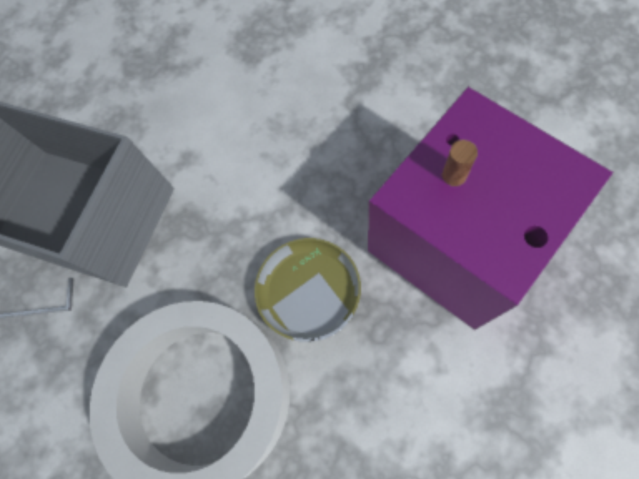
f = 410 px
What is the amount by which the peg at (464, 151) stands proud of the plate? roughly 2.0 centimeters
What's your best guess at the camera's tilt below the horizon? roughly 68°
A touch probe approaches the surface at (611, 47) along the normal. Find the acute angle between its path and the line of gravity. roughly 0°
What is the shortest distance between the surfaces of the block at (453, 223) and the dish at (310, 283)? roughly 1.3 centimeters
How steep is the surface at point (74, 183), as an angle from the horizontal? roughly 0°
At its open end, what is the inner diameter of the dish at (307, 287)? roughly 6.1 centimeters
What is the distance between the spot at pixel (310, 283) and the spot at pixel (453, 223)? roughly 10.2 centimeters
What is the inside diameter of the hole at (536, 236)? roughly 1.1 centimeters
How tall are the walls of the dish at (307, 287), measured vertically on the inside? roughly 0.9 centimeters
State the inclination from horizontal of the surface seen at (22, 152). roughly 90°
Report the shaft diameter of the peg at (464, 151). roughly 1.2 centimeters
